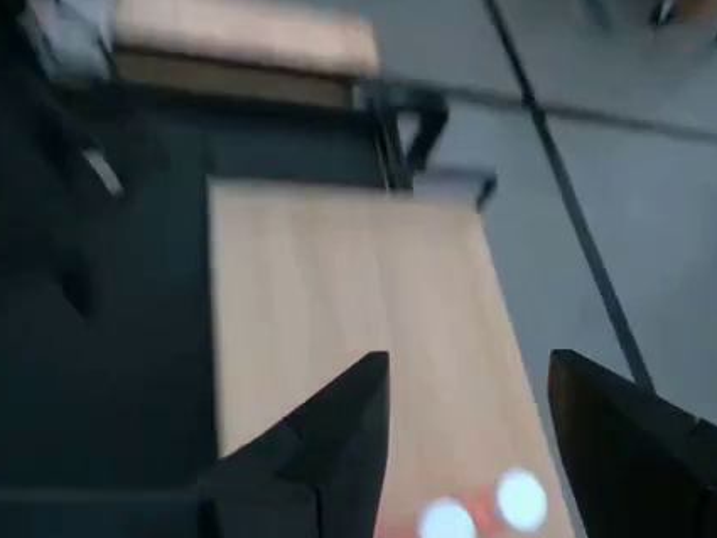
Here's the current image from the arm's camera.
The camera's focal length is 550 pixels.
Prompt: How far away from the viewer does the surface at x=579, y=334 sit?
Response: 1.70 m.

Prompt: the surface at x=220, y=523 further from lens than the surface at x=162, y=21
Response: No.

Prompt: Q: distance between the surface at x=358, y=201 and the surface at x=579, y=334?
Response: 1.51 m.

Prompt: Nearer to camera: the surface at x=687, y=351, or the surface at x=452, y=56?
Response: The surface at x=687, y=351.

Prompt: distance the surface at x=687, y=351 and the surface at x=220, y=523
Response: 2.13 m.

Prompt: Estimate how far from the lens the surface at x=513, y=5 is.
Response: 2.59 m.

